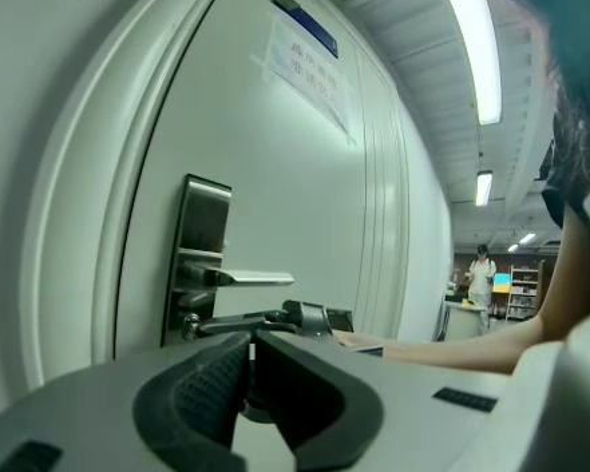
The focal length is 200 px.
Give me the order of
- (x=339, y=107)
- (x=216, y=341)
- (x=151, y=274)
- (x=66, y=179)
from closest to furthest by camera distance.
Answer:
(x=216, y=341), (x=66, y=179), (x=151, y=274), (x=339, y=107)

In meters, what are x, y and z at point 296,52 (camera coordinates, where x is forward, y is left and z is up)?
(0.411, -0.026, 0.460)

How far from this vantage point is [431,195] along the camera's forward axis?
1.625 meters

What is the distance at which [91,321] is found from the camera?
14.8 cm

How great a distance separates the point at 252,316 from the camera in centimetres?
22.2

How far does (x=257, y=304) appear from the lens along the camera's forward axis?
0.326 meters

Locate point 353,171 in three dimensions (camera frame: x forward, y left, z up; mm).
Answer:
(566, -171, 180)

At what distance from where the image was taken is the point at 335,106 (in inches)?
20.29

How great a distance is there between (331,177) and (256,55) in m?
0.315

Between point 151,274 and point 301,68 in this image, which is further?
point 301,68

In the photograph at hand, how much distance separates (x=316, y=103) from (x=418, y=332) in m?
1.664

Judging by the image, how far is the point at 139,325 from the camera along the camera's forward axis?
0.627 ft

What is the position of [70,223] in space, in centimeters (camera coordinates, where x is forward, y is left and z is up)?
(12.9, 22.8, 1.3)

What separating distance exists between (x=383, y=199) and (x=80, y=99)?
814 millimetres

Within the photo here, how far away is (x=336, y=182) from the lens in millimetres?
498

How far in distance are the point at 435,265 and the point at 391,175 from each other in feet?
4.773

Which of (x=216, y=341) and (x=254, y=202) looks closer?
(x=216, y=341)

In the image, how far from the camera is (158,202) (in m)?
0.212

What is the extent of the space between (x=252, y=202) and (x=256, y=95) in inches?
8.12

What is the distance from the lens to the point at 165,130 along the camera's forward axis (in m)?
0.213

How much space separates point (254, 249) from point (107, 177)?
23.3 cm

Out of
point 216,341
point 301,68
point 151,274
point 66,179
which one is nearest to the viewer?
point 216,341

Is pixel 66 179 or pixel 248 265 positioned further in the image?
pixel 248 265
